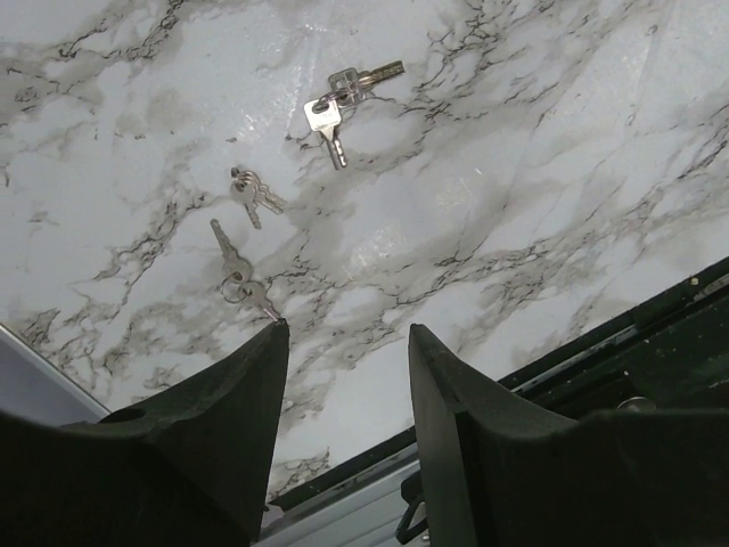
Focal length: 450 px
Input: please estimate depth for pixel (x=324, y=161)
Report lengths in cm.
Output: roughly 26.3 cm
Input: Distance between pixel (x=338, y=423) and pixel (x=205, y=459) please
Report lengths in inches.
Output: roughly 11.2 in
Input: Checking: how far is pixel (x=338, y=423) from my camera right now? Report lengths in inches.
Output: roughly 13.6 in
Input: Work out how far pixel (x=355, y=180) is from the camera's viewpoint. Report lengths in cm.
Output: roughly 26.7 cm
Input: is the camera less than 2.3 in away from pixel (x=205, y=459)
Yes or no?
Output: no
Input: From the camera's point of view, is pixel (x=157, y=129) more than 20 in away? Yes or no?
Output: no
